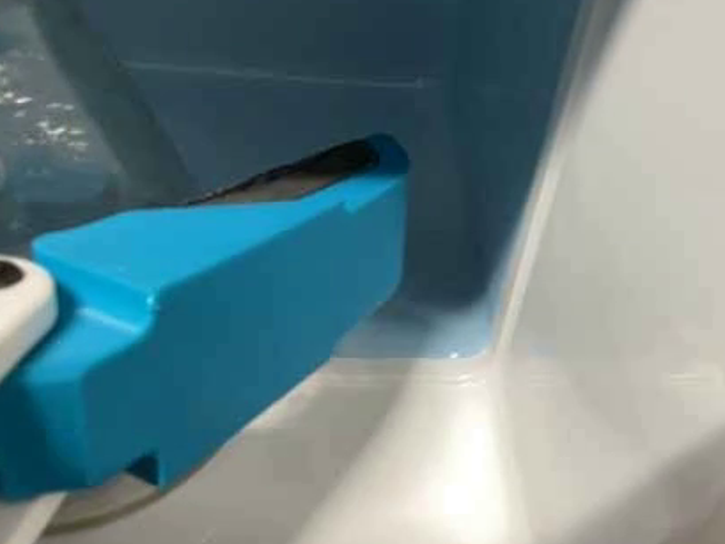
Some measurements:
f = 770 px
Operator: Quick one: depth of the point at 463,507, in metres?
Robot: ~0.170 m
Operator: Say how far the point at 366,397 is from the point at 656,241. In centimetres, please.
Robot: ~9.7 cm
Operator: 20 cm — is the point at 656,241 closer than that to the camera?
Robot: Yes
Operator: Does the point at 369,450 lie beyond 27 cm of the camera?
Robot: No
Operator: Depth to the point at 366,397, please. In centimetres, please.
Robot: ~18.8 cm
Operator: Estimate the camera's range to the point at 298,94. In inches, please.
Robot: ~10.3 in
